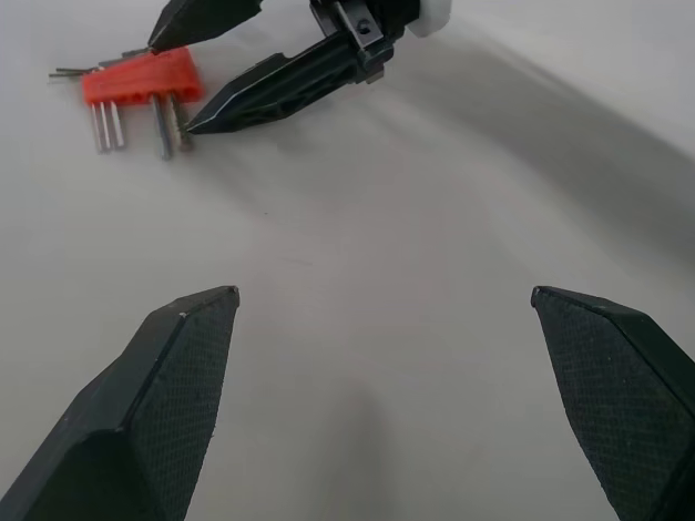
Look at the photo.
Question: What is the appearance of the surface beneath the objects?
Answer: A plain, smooth, whitish surface

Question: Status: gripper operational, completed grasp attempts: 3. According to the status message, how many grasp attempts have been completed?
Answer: The status message reports 3 completed grasp attempts.

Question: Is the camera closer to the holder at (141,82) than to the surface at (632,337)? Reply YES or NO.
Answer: NO.

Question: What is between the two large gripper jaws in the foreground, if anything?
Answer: Nothing; they are open and empty

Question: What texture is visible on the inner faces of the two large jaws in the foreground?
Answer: A fine grid-like texture

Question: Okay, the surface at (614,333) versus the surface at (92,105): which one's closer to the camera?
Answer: The surface at (614,333).

